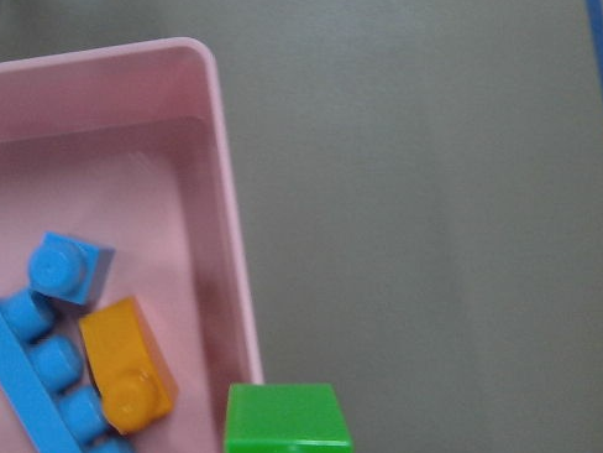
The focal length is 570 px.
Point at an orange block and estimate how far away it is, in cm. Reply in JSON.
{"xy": [134, 380], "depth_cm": 29.5}
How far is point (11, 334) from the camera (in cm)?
31.5
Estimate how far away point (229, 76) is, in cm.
35.3
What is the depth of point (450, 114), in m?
0.350
